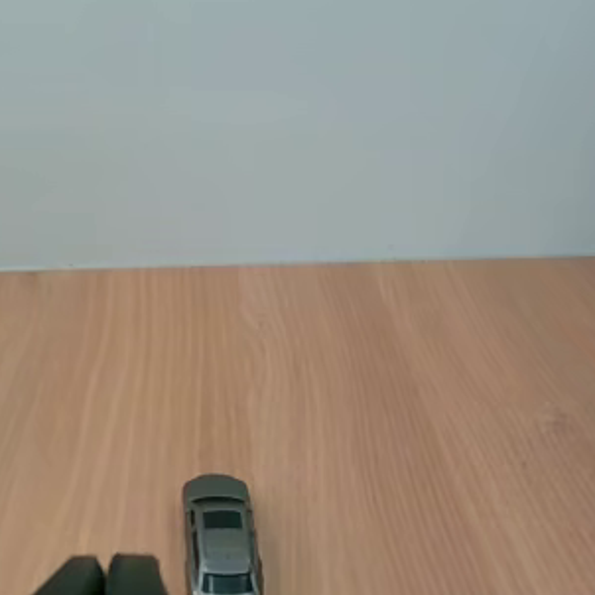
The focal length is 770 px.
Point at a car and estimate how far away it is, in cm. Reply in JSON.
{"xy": [223, 556], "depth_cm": 26.3}
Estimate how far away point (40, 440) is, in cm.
34.8
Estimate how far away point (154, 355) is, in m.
0.402
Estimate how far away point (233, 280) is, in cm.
46.9
